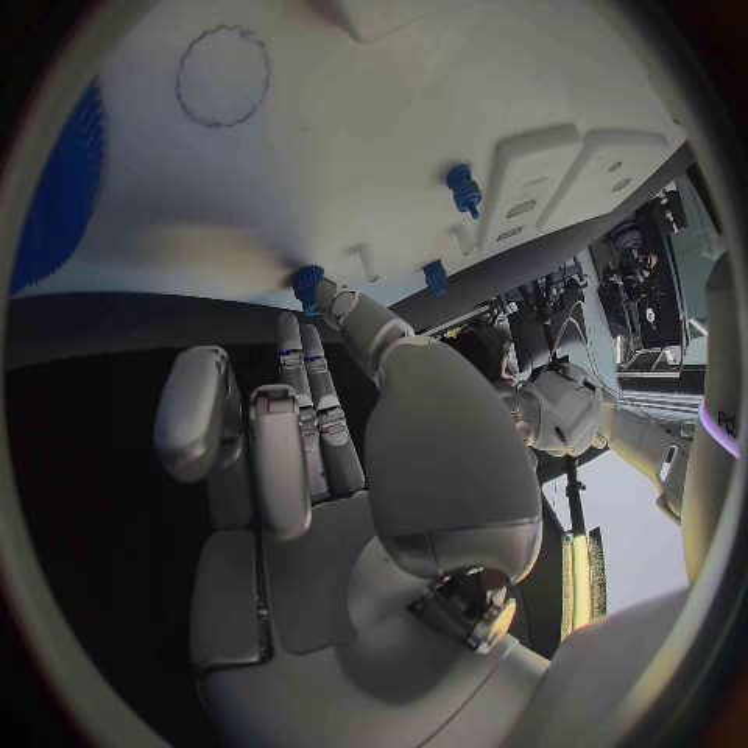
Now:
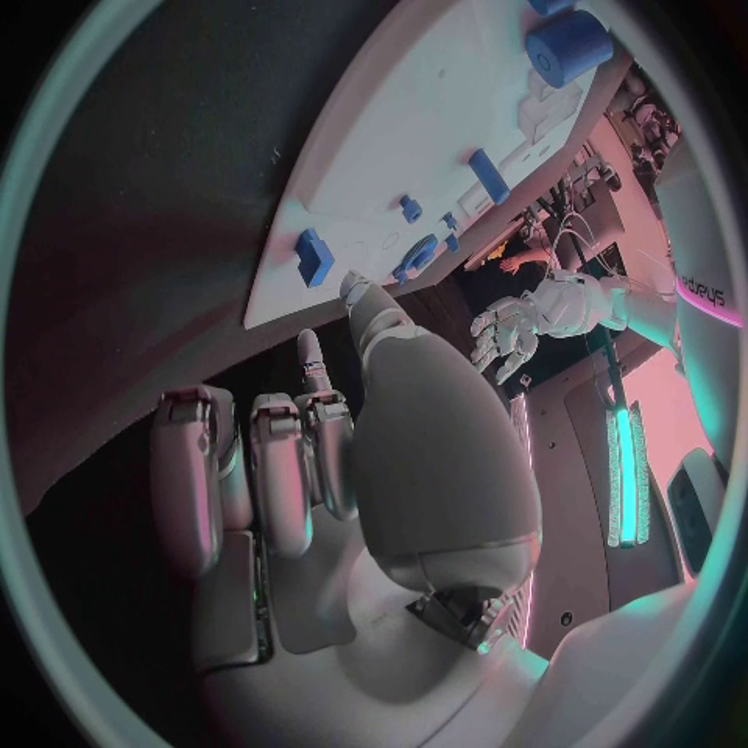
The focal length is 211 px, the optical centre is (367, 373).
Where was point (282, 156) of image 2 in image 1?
moved
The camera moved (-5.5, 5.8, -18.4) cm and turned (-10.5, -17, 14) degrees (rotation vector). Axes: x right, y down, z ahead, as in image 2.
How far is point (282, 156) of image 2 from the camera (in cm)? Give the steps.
Match in image 1: it moved, so can't triangulate
Depth ≈ 7.1 cm
